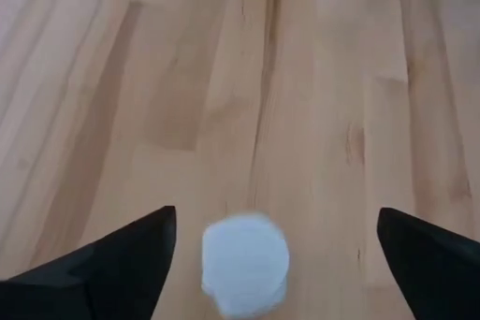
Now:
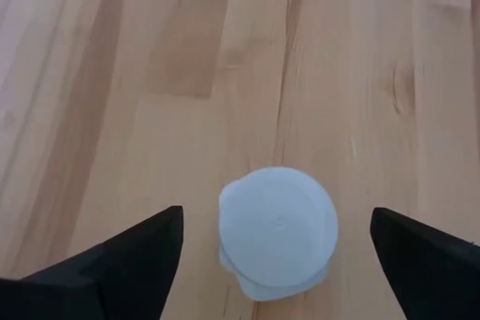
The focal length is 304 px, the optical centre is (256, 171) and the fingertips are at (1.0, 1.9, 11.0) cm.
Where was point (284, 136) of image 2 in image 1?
[257, 183]
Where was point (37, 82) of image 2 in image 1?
[47, 132]
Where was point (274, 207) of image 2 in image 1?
[244, 247]
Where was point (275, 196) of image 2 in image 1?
[245, 239]
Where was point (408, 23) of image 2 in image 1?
[360, 92]
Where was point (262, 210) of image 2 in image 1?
[235, 250]
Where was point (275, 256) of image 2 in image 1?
[244, 282]
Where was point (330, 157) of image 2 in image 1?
[294, 201]
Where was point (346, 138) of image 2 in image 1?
[308, 184]
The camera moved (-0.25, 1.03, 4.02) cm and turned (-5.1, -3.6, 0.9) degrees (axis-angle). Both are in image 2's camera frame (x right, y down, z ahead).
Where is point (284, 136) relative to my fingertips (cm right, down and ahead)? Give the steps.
In image 1: (257, 183)
Lens distortion: small
Corrected for the turn = (257, 183) rotated by (5.1, 3.6, -0.9) degrees = (276, 156)
Disparity in y = 156 - 136 = 20 px
Pixels from centre = 156 - 171 = -15 px
Depth = (focal length * move down - pixels from centre * move ahead) / disparity = (304 * 1.03 - (-15) * 4.02) / 20 = (313.12 - (-60.3)) / 20 = 373.42 / 20 = 18.7 cm
Right of the camera = (x - centre x) * depth / focal length = (284 - 256) * 18.7 / 304 = 1.7 cm
Down from the camera = (y - centre y) * depth / focal length = (136 - 171) * 18.7 / 304 = -2.2 cm
Offset = (right, down, depth) - fingertips = (1.7, -2.2, 18.7) - (1.0, 1.9, 11.0) = (0.7, -4.1, 7.7) cm
Between the fingers? no
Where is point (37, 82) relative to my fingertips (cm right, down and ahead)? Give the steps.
In image 1: (47, 132)
Lens distortion: small
Corrected for the turn = (47, 132) rotated by (5.1, 3.6, -0.9) degrees = (70, 109)
Disparity in x = 70 - 37 = 33 px
Pixels from centre = 70 - 256 = -186 px
Depth = (focal length * move right - pixels from centre * move ahead) / disparity = (304 * (-0.25) - (-186) * 4.02) / 33 = (-76 - (-747.72)) / 33 = 671.72 / 33 = 20.4 cm
Right of the camera ~ -14.9 cm
Down from the camera ~ -6.0 cm
Offset = (right, down, depth) - fingertips = (-14.9, -6.0, 20.4) - (1.0, 1.9, 11.0) = (-15.9, -7.9, 9.4) cm
Between the fingers? no
